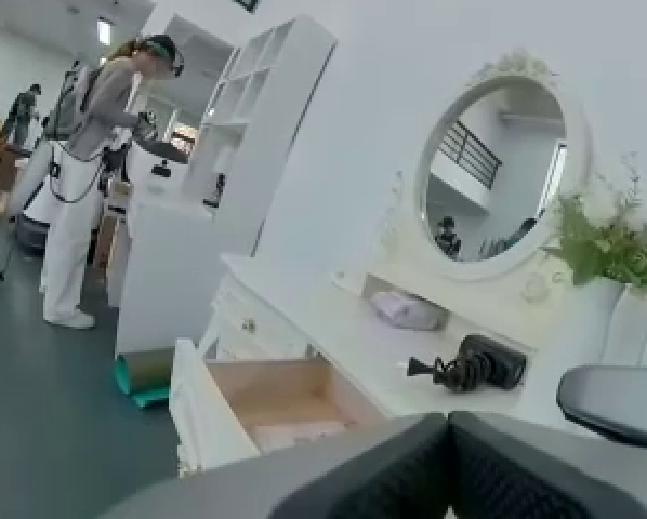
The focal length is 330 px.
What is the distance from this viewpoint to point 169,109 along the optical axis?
13.020 ft

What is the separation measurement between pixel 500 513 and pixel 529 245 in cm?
72.6

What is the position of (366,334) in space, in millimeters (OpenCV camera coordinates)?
(81, 150, 652)

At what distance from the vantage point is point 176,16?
3041 millimetres

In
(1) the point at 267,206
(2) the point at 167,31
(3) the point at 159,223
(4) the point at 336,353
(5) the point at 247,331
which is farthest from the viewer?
(2) the point at 167,31

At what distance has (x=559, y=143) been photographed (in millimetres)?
643

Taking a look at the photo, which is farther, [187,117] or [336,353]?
[187,117]

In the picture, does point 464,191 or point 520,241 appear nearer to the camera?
point 520,241

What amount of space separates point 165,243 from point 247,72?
3.561 feet

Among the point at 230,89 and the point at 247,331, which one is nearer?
the point at 247,331

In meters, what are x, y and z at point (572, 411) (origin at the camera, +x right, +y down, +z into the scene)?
(0.086, 0.059, 0.090)

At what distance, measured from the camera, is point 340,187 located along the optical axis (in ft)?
4.332

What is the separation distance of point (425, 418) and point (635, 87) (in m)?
0.939

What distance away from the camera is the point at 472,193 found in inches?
33.34

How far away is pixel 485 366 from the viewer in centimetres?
47.4

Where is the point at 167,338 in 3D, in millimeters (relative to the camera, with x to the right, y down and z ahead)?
(-774, 379, 1645)

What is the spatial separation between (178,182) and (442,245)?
2.636 meters

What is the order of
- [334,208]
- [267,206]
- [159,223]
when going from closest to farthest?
1. [334,208]
2. [159,223]
3. [267,206]

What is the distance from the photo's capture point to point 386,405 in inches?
16.33

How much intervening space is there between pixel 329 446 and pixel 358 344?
0.504m

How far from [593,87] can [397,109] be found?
27.76 inches

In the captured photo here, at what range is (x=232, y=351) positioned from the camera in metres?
0.827

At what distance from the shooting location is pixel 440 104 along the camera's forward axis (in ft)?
3.205
